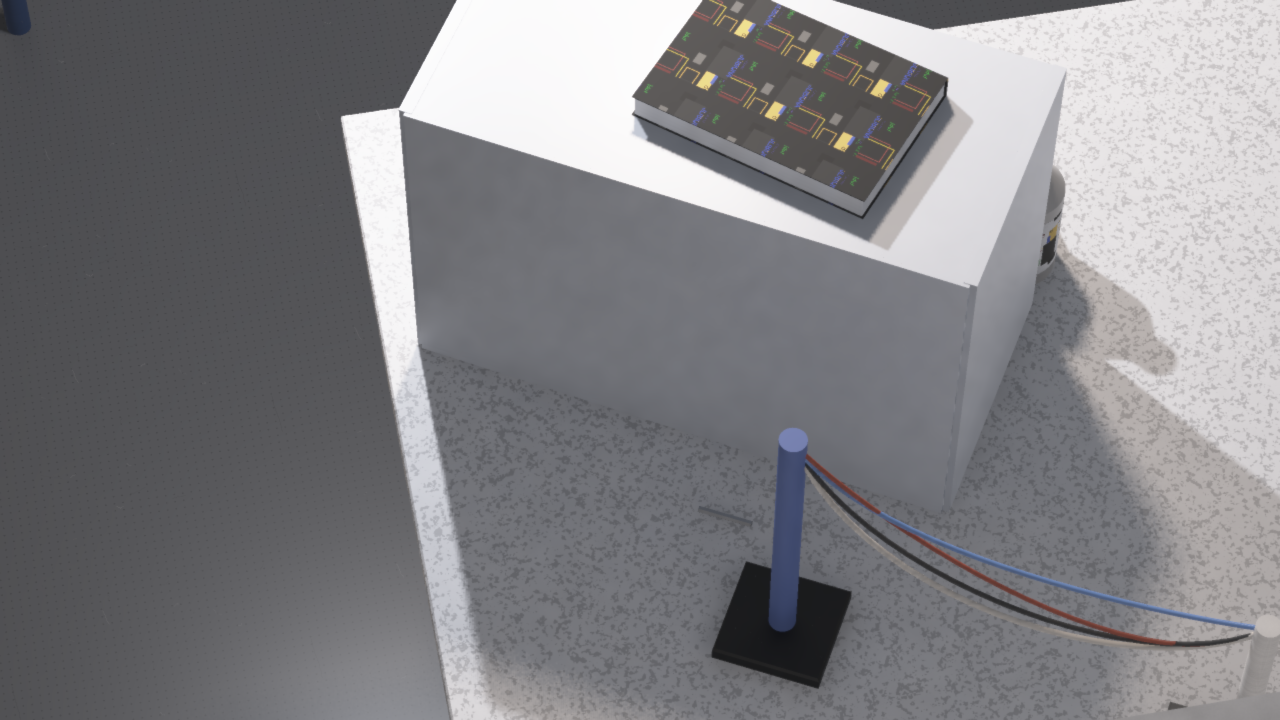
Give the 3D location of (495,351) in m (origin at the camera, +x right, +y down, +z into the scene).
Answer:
(-0.125, -0.007, 3.292)

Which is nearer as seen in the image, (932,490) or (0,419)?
(932,490)

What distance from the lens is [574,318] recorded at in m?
3.205

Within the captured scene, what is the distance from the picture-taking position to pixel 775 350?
3133mm

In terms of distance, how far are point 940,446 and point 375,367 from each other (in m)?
1.115

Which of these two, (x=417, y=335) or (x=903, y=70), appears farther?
(x=417, y=335)

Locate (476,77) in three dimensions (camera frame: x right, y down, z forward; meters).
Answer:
(-0.132, -0.228, 3.085)

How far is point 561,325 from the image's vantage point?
10.568 ft

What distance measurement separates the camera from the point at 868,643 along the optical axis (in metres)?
3.163

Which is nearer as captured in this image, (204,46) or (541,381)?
(541,381)

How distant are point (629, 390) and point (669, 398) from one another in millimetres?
37

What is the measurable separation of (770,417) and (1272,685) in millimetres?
471

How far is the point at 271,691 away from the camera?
3902 mm

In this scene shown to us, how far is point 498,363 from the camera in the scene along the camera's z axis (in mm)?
3305

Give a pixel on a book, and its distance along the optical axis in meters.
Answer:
[791, 99], 3.043 meters

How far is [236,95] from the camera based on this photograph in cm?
434.6

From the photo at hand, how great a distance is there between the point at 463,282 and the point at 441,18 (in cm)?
123.4

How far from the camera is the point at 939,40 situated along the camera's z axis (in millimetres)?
3108
